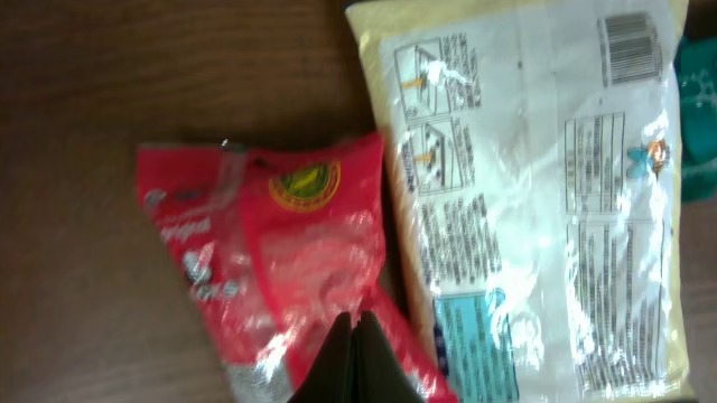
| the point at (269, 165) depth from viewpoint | 16.3 cm |
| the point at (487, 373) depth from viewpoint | 17.2 cm |
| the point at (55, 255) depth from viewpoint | 18.7 cm |
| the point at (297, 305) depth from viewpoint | 15.4 cm |
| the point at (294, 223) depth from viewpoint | 14.9 cm |
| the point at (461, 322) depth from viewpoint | 16.9 cm |
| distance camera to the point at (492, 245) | 16.3 cm |
